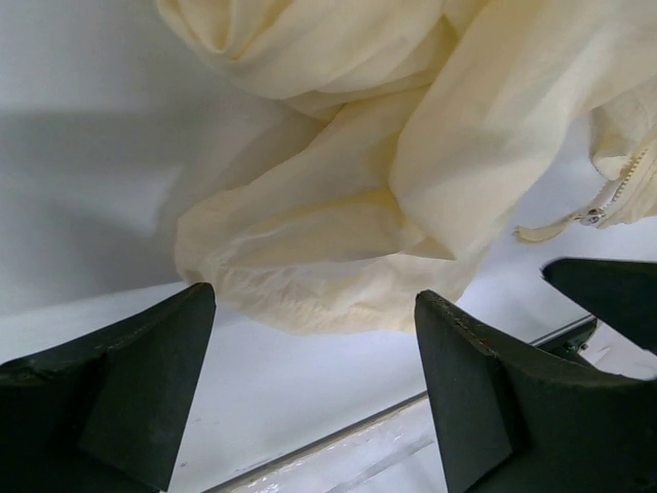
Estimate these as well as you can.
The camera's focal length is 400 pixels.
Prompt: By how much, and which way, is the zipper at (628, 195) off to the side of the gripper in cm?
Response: 24 to the right

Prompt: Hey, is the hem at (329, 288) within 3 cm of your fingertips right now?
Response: No

